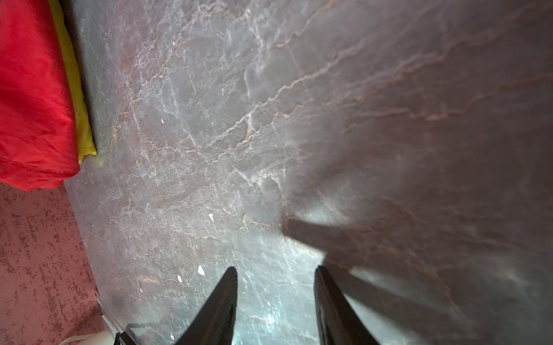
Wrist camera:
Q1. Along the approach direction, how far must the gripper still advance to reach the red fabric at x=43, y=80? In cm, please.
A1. 16.6 cm

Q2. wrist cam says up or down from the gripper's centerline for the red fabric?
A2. up

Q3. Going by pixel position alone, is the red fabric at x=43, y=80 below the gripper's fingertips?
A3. no

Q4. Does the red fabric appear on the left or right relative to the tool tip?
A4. left

